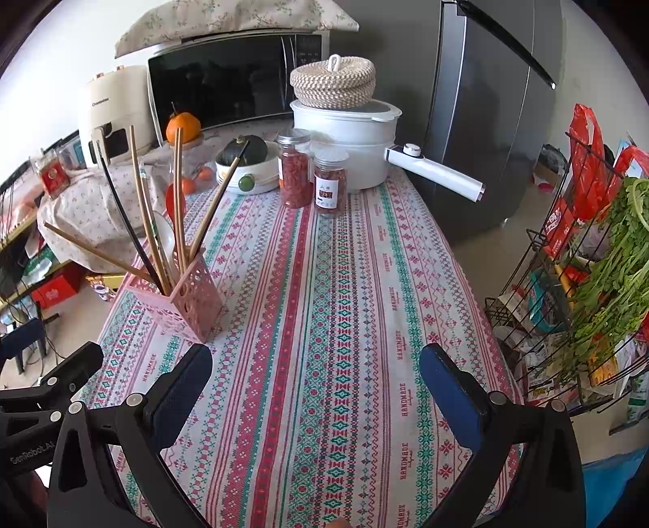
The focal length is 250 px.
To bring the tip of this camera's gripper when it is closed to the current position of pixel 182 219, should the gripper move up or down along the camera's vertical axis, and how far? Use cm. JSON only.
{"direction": "up", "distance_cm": 9.1}

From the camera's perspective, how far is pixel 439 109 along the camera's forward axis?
1.448 feet

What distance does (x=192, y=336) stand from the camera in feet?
0.878

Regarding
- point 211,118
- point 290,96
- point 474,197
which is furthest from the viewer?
point 290,96

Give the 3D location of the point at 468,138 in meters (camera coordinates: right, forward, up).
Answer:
(0.390, 0.484, 0.350)

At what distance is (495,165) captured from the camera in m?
0.610

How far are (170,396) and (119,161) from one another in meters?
0.735

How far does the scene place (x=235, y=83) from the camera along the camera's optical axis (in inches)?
18.07

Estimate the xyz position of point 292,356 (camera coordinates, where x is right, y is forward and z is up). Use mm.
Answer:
(-28, 277, -95)

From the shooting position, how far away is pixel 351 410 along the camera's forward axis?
9.17 inches

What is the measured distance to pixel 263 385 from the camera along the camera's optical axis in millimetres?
252

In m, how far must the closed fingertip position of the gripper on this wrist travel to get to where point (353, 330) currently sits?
0.181

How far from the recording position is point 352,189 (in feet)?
1.627

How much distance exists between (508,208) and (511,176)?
255 mm

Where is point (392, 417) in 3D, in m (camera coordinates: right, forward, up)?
(0.079, 0.222, -0.150)

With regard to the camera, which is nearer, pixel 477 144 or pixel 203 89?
pixel 203 89

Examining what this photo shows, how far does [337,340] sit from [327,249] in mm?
162

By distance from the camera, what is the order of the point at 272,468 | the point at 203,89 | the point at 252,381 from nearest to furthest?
the point at 272,468 < the point at 252,381 < the point at 203,89

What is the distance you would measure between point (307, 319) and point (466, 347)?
8.38 inches

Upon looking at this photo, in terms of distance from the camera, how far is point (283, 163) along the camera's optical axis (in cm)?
40.5

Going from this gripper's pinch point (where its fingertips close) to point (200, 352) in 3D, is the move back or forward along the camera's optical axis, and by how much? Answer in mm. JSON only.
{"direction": "back", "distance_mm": 37}

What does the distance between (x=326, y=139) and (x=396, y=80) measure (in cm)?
35.2

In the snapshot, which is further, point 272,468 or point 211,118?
point 211,118

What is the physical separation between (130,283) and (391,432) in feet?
1.049

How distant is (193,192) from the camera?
51.4 centimetres

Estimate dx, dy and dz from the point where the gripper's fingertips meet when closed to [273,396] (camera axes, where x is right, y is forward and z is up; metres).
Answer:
(-0.048, 0.115, -0.095)

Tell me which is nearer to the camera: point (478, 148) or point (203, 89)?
point (203, 89)
